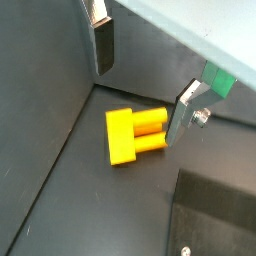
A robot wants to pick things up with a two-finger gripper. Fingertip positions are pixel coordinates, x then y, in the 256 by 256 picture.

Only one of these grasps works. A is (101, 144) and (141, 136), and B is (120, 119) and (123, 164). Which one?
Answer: A

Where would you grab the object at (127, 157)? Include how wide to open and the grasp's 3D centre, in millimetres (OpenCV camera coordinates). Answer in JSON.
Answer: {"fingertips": [[102, 144], [141, 136]], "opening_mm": 63, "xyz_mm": [-5, 14, 250]}

